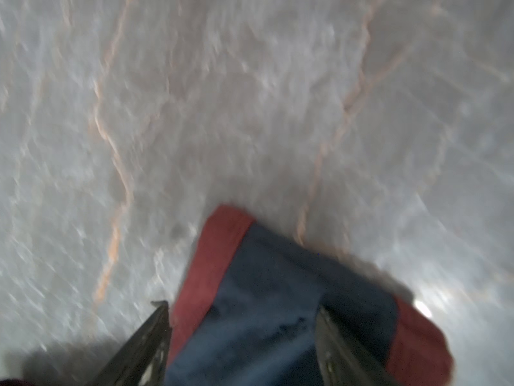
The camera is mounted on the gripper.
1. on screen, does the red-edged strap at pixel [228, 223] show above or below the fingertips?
above
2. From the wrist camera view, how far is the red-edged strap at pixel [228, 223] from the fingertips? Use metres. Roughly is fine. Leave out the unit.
0.04
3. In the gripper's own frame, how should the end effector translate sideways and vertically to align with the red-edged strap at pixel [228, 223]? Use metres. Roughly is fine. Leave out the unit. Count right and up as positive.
(-0.01, 0.03)
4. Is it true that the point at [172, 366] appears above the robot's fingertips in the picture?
no
